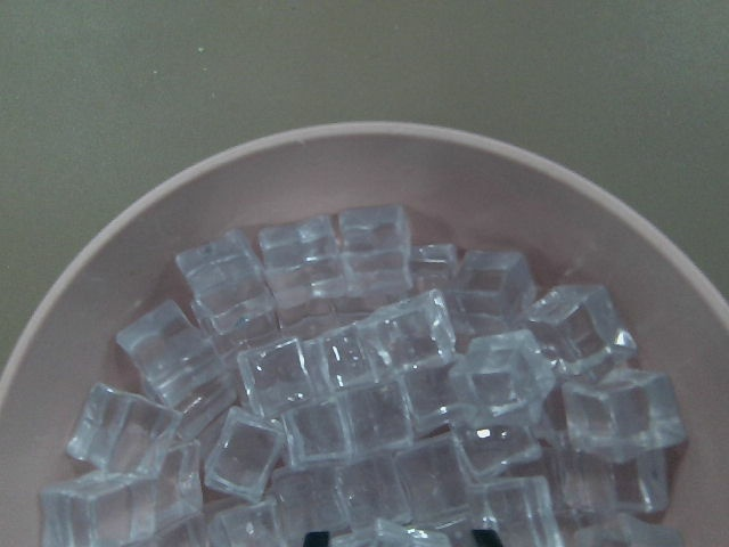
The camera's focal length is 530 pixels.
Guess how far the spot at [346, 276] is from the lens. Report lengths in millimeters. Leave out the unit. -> 174
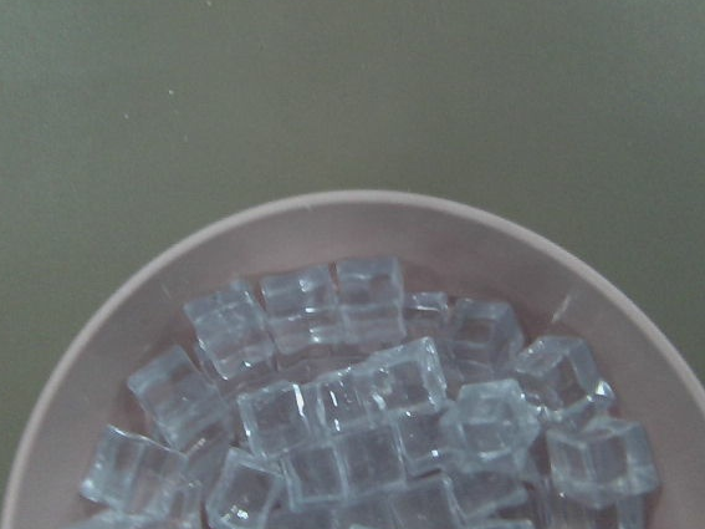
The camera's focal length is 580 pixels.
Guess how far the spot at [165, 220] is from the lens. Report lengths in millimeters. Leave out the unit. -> 276
